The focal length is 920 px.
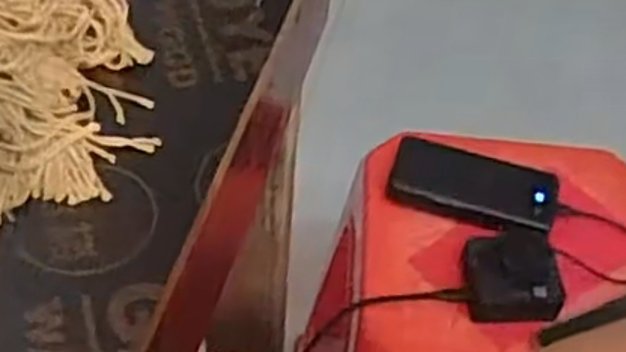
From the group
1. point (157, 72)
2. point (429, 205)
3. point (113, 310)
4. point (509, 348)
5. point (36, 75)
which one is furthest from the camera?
point (429, 205)

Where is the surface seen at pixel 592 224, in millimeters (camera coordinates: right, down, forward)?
(267, 47, 877)

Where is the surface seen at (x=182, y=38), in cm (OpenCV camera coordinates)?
(-6.9, -7.2, 48.7)

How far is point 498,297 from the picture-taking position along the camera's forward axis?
788mm

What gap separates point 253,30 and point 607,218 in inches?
20.35

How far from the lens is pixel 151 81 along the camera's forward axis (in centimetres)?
46.2

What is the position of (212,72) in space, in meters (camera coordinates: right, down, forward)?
(-0.052, -0.053, 0.477)

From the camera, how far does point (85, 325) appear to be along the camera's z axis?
366mm

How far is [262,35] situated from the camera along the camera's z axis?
0.496 meters

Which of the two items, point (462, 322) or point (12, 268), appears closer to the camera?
point (12, 268)

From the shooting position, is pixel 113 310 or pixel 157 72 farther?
pixel 157 72

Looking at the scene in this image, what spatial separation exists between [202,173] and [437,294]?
16.80 inches

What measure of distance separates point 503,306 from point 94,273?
0.482 meters

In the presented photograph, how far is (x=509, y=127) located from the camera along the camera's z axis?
2.577 meters

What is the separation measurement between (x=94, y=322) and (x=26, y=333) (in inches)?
1.06

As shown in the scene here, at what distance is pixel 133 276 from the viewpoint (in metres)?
0.385

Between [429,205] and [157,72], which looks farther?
[429,205]

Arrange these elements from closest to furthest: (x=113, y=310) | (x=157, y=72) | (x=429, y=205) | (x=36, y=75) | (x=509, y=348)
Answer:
1. (x=113, y=310)
2. (x=36, y=75)
3. (x=157, y=72)
4. (x=509, y=348)
5. (x=429, y=205)

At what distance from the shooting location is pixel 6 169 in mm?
404

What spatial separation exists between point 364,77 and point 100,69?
154.7 cm

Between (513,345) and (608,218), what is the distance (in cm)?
19.0

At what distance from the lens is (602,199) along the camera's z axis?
90.7 cm

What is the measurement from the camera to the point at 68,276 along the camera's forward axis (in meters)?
0.382
